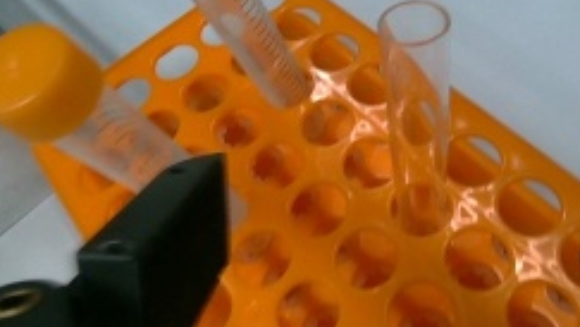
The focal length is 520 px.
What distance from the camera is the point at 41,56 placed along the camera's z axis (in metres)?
0.099

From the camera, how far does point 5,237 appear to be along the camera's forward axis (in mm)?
249

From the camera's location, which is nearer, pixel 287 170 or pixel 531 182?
pixel 531 182

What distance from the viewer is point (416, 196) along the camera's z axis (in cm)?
14.7

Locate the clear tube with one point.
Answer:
[416,106]

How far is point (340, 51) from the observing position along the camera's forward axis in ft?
0.641

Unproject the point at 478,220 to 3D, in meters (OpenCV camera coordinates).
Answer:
(0.055, 0.017, 0.147)

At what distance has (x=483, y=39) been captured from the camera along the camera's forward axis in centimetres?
23.6

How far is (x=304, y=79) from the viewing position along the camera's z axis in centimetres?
18.1

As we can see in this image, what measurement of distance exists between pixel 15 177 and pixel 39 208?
21 millimetres

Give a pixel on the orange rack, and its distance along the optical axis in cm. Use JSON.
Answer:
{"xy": [519, 325], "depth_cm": 13.6}

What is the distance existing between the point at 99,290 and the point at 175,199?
0.058 ft

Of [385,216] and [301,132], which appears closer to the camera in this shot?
[385,216]

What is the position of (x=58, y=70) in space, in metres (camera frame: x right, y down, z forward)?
(-0.041, -0.017, 0.098)

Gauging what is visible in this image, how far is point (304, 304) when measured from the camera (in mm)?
151

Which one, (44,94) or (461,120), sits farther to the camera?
(461,120)

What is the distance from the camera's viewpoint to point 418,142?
12.6cm

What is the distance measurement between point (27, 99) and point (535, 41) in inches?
8.36

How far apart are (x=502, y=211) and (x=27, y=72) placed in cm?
12.5
